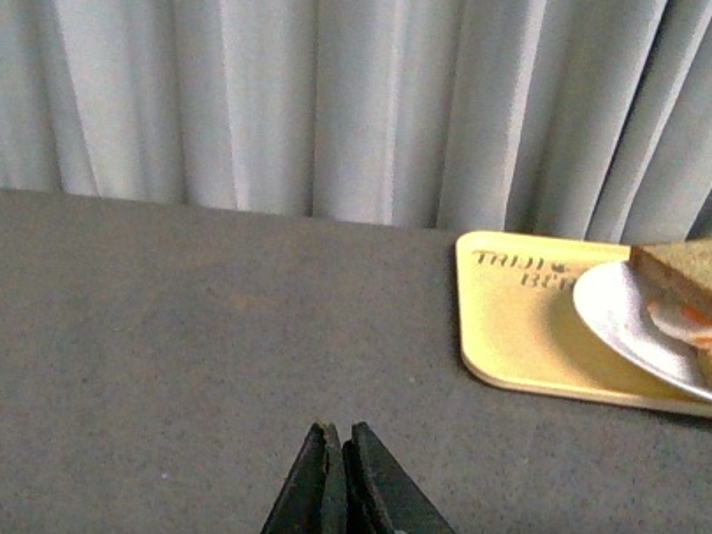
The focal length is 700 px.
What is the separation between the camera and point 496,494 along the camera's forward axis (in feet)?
1.347

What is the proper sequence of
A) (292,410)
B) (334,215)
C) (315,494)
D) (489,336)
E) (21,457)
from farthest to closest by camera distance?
(334,215) → (489,336) → (292,410) → (21,457) → (315,494)

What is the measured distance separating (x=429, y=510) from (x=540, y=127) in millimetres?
651

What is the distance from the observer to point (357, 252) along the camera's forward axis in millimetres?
672

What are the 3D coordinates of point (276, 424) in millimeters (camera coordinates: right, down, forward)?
(-52, 102, 448)

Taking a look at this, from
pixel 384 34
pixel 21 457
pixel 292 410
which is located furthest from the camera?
pixel 384 34

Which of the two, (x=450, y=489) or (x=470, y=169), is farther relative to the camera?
(x=470, y=169)

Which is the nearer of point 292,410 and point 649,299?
point 292,410

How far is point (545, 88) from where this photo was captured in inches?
26.18

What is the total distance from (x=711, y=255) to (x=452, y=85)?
26.7 centimetres

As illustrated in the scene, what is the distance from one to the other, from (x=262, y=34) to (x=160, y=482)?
0.419 meters

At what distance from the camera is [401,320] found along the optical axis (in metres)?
0.567

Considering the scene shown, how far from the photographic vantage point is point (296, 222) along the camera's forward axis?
0.727 meters

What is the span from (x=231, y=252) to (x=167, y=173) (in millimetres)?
132

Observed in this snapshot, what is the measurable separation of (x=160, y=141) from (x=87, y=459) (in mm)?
383

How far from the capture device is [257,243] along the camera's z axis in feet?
2.215

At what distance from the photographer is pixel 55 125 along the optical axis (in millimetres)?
670

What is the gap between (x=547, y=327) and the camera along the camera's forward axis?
0.570 m

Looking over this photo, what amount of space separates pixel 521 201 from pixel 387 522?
68.5 cm

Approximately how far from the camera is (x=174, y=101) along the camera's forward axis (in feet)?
2.217

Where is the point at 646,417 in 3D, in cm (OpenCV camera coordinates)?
(19.2, 10.1, 48.6)

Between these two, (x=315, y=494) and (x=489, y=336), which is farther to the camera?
(x=489, y=336)

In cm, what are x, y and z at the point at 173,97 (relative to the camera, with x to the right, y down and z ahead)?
(-17.9, -16.5, 67.5)
